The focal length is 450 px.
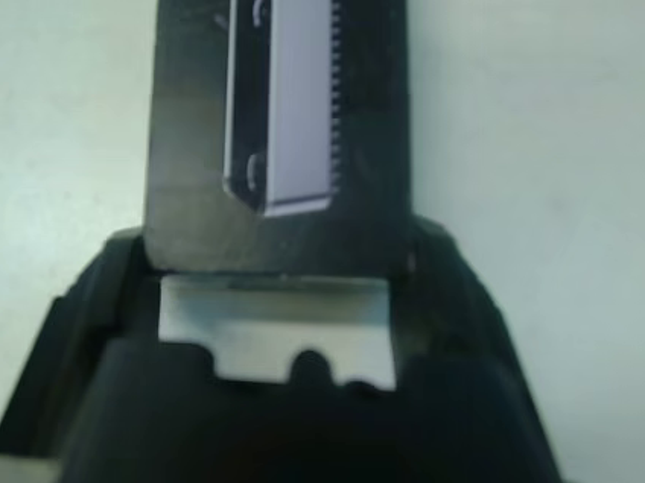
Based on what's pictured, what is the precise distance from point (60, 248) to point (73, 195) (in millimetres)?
18

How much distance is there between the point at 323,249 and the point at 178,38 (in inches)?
2.23

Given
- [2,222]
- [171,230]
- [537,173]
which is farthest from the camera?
[537,173]

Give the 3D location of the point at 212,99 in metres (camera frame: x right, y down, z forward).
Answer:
(-0.023, -0.030, 0.095)

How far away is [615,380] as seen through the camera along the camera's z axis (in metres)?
0.143

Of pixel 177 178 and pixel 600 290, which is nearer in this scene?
pixel 177 178

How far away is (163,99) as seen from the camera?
0.312 feet

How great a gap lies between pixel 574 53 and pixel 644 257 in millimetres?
71

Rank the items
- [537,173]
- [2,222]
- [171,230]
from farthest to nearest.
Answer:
[537,173] → [2,222] → [171,230]

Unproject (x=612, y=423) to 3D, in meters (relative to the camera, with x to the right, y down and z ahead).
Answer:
(0.086, 0.054, 0.140)

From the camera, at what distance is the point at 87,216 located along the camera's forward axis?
13.8 cm

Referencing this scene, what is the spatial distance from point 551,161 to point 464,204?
32 millimetres

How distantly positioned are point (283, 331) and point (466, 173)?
0.255 feet

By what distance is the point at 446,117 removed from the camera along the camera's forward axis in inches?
6.13

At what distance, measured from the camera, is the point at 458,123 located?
0.156 meters

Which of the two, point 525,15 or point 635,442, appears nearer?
point 635,442

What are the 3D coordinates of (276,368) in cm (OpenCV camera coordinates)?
(-1.4, 4.0, 13.7)

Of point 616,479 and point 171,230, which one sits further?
point 616,479

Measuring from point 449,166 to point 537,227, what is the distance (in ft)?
0.110

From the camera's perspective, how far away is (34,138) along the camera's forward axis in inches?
5.53

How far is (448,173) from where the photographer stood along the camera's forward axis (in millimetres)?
152

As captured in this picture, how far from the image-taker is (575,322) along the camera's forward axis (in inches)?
5.72

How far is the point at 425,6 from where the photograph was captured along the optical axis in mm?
164
